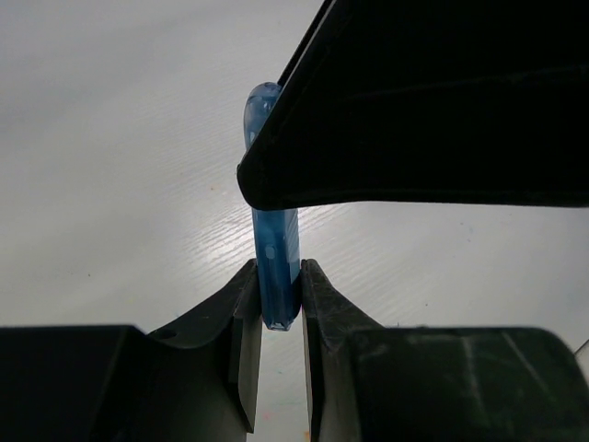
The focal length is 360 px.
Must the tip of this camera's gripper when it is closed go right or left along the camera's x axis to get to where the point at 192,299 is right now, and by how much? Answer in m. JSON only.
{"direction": "left", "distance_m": 0.066}

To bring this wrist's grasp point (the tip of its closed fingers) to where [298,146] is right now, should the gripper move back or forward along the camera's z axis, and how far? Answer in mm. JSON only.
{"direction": "back", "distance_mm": 69}

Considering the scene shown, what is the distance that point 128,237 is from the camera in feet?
0.842

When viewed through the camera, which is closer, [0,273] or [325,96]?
[325,96]

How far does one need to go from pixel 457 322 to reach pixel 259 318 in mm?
226

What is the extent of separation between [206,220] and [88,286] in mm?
90

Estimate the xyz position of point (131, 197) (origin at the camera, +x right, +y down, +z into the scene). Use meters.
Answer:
(-0.124, -0.021, 0.268)

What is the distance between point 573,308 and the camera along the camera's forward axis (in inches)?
11.23

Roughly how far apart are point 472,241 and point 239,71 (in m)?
0.252

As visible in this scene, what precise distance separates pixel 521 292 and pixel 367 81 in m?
0.284

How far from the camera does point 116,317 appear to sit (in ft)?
0.774

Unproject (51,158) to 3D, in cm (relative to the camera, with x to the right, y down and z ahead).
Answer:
(-18.6, -5.1, 27.0)

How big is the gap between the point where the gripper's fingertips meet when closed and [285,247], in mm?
36

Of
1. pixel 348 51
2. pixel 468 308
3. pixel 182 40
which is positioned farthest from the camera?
pixel 182 40

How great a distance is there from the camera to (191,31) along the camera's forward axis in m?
0.337

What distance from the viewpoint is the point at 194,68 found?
0.321 metres

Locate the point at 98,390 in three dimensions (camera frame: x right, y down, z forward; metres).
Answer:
(-0.017, 0.014, 0.031)

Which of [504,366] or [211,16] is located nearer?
[504,366]

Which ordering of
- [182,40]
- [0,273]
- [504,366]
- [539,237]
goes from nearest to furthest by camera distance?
1. [504,366]
2. [0,273]
3. [539,237]
4. [182,40]

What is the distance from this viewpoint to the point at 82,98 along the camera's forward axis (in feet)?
0.963

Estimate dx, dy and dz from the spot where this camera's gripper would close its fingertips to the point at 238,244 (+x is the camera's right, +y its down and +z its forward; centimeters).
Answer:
(-3.7, -0.3, 11.7)

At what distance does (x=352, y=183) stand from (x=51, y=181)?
26.9 centimetres

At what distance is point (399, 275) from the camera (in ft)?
0.902

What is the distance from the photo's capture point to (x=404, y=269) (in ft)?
0.911

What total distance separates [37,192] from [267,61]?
0.221 meters

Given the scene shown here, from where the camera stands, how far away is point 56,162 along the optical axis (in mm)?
270

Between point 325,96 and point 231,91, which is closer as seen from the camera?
point 325,96
